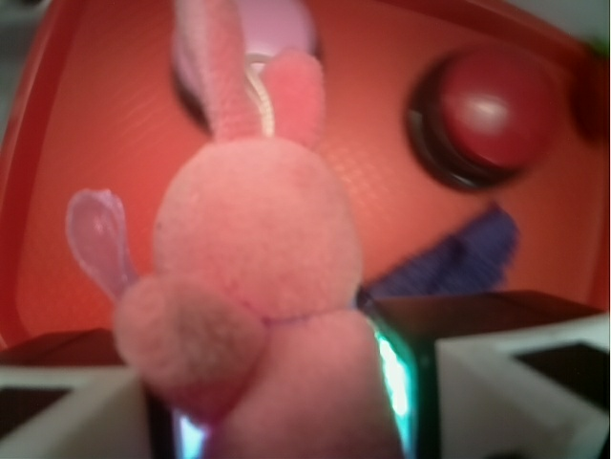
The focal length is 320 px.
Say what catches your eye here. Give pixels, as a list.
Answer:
- pink plush toy (253,286)

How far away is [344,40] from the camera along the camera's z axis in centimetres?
19.2

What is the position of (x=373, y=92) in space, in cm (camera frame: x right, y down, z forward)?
(5.1, -8.7, 19.1)

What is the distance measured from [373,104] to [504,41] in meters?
0.10

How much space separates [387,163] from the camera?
19.0 cm

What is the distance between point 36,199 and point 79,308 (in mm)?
73

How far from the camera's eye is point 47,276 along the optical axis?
0.605 feet

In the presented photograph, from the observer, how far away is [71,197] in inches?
7.32

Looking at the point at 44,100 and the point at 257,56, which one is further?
the point at 44,100

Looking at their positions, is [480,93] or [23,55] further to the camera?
[23,55]

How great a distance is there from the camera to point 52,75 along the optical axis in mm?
185

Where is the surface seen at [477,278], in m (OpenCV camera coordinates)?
(0.108, 0.026, 0.177)

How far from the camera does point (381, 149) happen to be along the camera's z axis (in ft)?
0.62

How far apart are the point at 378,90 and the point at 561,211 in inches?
5.69

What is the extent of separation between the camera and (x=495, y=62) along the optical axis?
16.0 cm

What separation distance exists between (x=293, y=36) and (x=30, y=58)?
0.17 metres

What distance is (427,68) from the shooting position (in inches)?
7.56
